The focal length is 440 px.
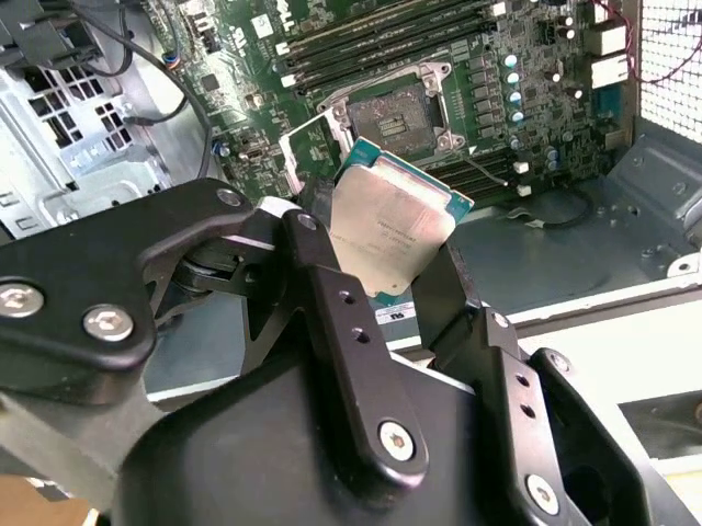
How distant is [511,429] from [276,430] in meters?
0.04

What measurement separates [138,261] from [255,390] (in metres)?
0.03

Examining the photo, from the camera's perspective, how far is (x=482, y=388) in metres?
0.09

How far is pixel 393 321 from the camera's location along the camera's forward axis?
290 millimetres

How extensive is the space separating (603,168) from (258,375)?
14.45 inches

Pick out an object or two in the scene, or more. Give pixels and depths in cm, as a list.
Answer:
- cpu [389, 225]: 14.6 cm

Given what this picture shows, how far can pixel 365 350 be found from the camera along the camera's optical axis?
0.08 m

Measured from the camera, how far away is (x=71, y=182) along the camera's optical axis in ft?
0.94

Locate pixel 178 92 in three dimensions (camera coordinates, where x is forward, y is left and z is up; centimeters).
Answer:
(34.1, 13.5, 13.3)

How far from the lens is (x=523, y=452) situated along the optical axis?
0.239ft

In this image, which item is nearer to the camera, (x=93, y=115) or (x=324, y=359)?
(x=324, y=359)

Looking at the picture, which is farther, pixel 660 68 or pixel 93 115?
pixel 93 115

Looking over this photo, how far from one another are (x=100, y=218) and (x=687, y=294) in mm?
275

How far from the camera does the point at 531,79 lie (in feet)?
1.04

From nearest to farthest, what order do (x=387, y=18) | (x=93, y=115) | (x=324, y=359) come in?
(x=324, y=359)
(x=387, y=18)
(x=93, y=115)

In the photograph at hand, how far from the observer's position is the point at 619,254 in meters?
0.27

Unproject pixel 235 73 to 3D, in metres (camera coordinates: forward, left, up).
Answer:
(0.321, 0.084, 0.139)

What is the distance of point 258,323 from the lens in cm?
10.8
